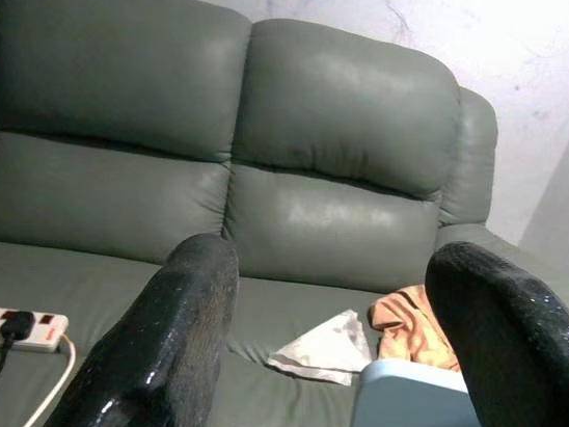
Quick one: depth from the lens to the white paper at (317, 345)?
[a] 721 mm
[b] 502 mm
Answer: a
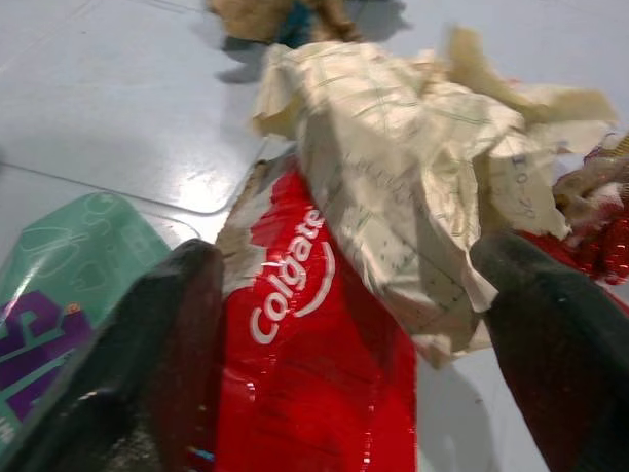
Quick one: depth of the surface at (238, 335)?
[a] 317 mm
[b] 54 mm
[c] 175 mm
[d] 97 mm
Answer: d
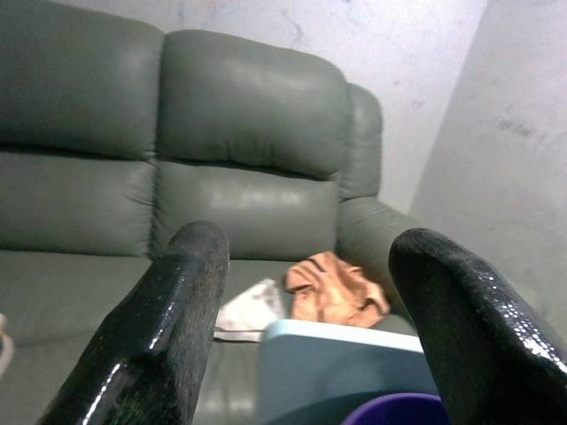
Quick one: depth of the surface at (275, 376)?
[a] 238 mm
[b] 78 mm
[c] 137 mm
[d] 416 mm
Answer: d
